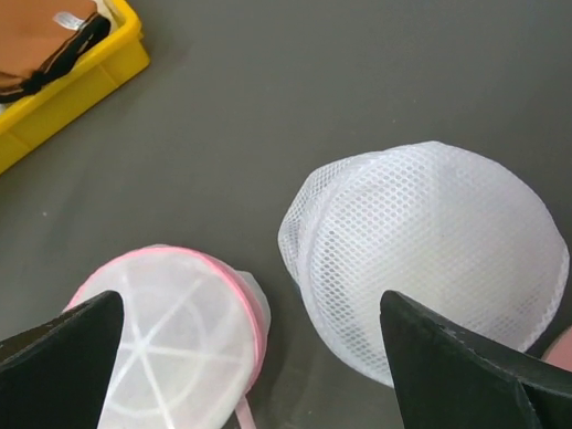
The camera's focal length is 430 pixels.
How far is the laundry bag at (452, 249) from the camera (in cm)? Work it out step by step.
Actual span ≈ 15.8 cm
Endpoints: (300, 290), (553, 222)
Span in the image = √((553 - 300)² + (290 - 222)²) = 262 px
Distance = focal length × actual span / span in the image = 430 × 15.8 / 262 = 25.9 cm
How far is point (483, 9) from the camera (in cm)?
41.6
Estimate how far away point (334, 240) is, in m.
0.274
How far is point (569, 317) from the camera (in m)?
0.301
